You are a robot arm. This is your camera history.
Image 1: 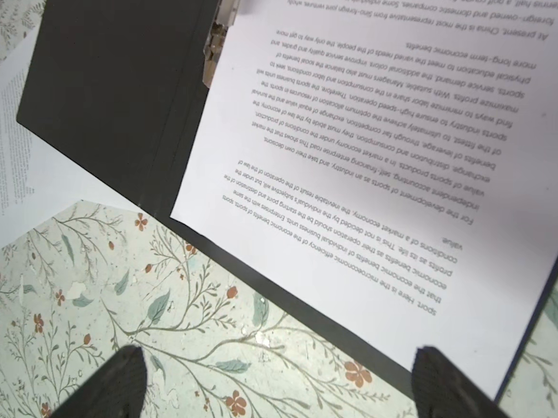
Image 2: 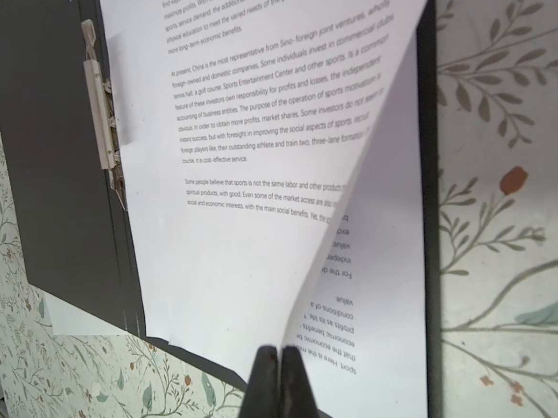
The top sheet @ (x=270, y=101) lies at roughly 16.1 centimetres from the camera.
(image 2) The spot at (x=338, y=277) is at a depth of 16.0 centimetres.
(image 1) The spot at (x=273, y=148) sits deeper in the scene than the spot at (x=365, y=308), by 2.7 centimetres.
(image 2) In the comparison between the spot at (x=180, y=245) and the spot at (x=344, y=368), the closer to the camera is the spot at (x=344, y=368).
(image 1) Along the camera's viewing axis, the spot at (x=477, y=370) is 15.4 centimetres out.
